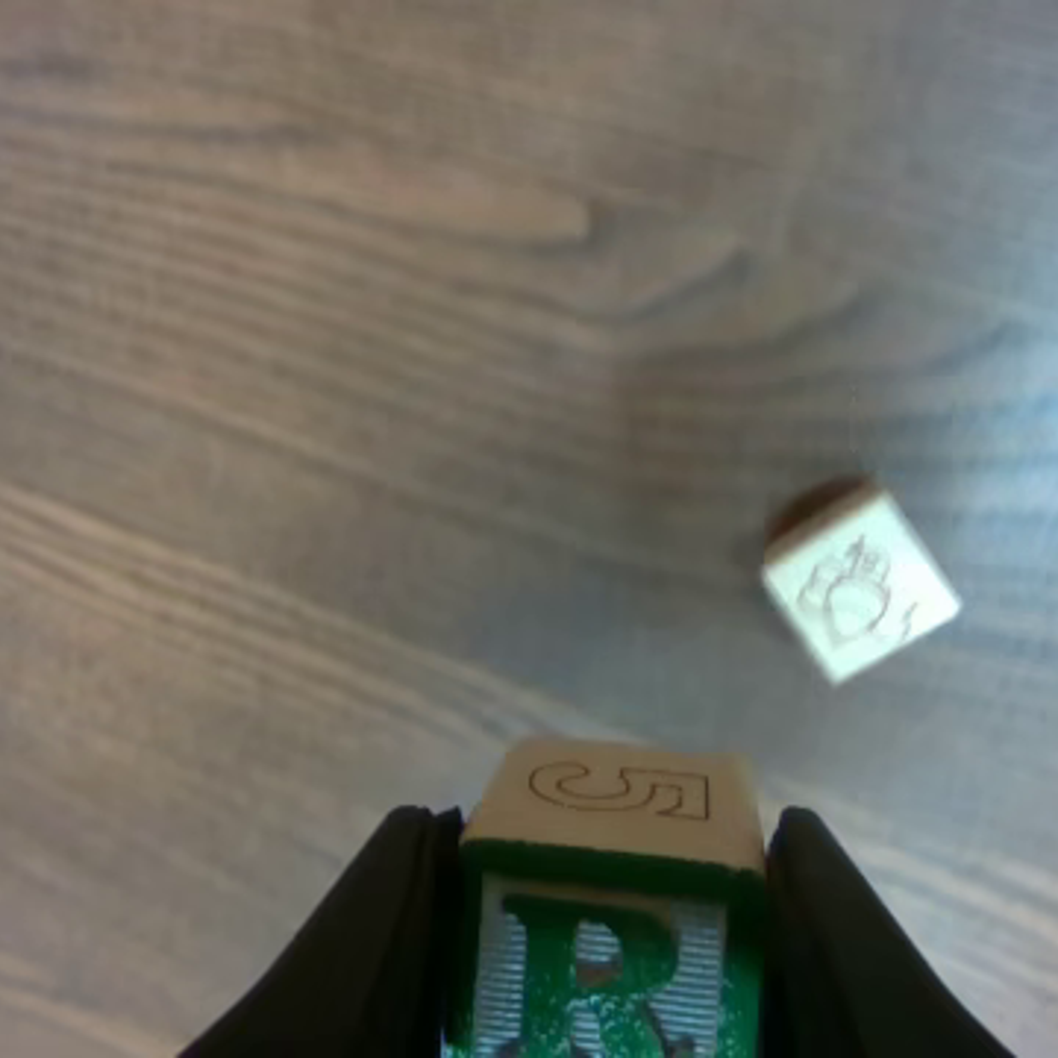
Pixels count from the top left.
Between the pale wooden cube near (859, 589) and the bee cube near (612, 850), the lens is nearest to the bee cube.
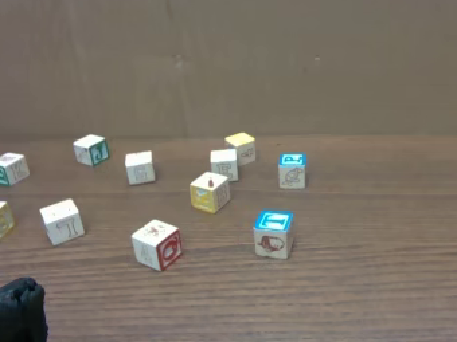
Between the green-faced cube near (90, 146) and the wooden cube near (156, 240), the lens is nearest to the wooden cube.
